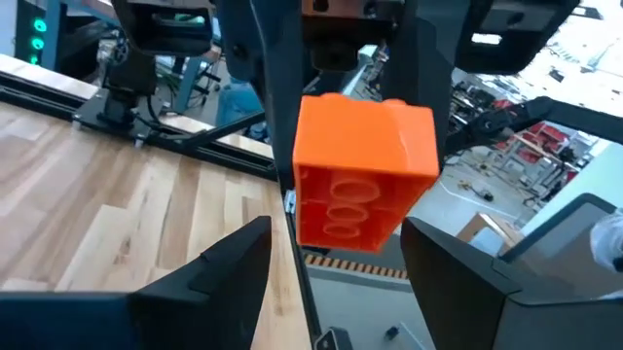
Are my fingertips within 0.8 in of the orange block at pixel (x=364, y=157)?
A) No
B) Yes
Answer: A
